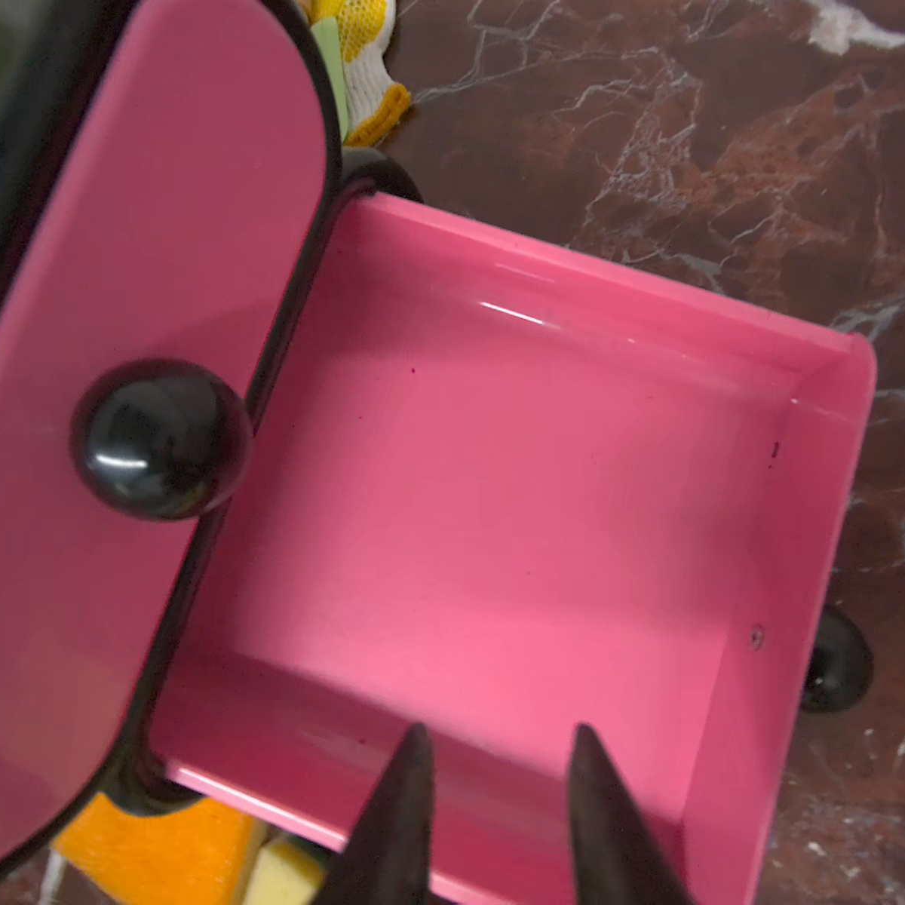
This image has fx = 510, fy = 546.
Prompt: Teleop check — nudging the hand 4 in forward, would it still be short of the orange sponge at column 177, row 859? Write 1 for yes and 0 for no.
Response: 0

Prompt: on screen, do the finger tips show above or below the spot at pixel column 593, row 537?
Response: In the image, the finger tips are below the spot at pixel column 593, row 537.

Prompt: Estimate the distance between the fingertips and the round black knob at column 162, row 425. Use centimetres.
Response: Roughly 8.2 cm.

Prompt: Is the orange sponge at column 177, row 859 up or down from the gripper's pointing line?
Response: Shift down.

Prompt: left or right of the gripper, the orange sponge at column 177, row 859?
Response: Easy: left.

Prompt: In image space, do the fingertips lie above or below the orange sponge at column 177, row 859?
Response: The fingertips appear above the orange sponge at column 177, row 859 in the picture.

